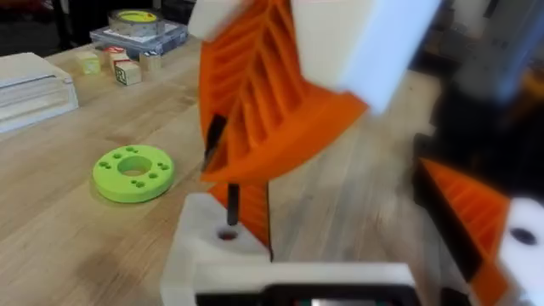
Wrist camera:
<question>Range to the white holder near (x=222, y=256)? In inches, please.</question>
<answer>3.8 inches</answer>
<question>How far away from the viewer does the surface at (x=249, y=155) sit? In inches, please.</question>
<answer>4.6 inches</answer>
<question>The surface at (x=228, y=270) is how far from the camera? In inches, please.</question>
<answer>3.4 inches</answer>
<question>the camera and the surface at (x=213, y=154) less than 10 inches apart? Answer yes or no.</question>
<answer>Yes</answer>
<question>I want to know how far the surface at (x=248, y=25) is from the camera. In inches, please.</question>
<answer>5.2 inches</answer>
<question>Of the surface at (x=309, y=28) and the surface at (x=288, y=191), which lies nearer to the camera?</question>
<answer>The surface at (x=309, y=28)</answer>
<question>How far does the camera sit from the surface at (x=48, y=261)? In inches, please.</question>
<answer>11.1 inches</answer>
